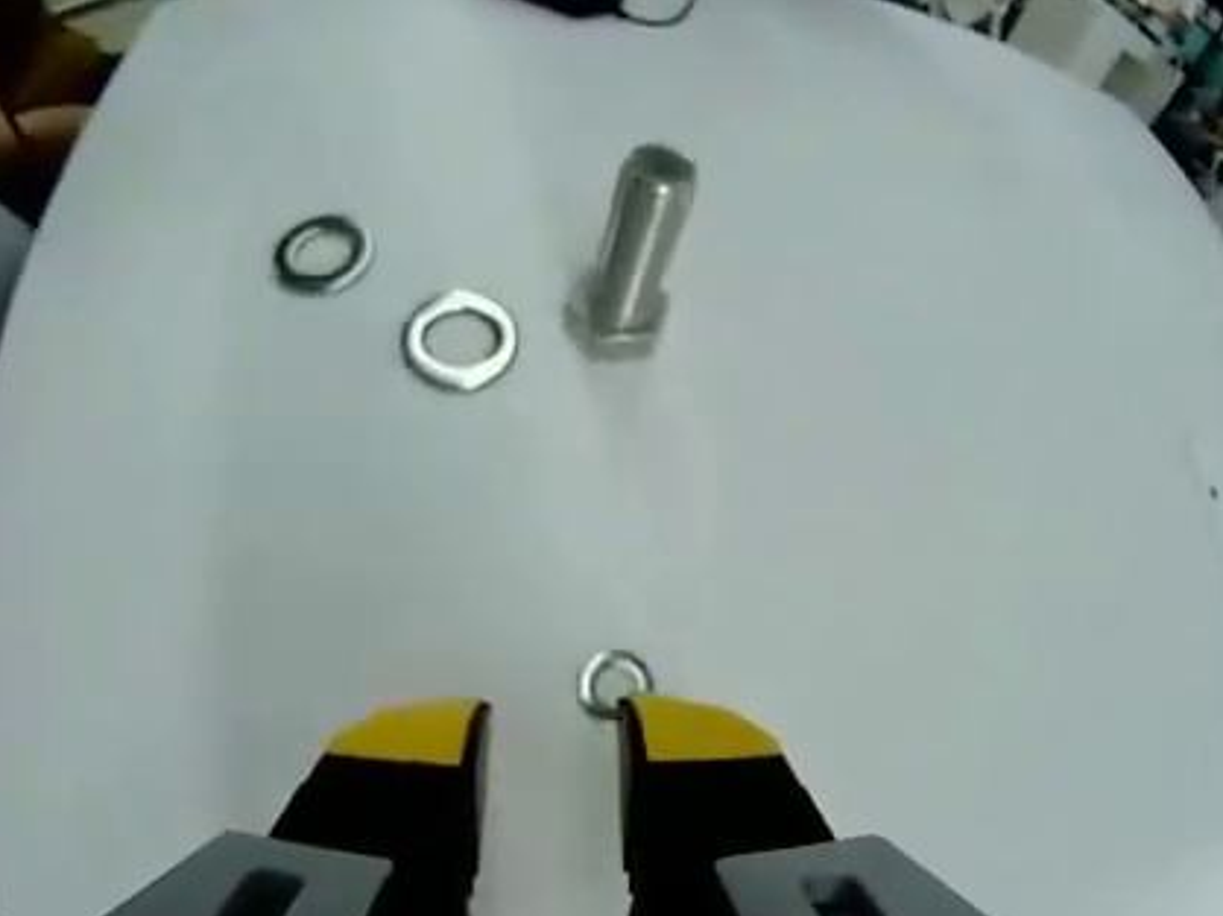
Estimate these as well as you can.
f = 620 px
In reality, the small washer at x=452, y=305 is 34 millimetres wide.
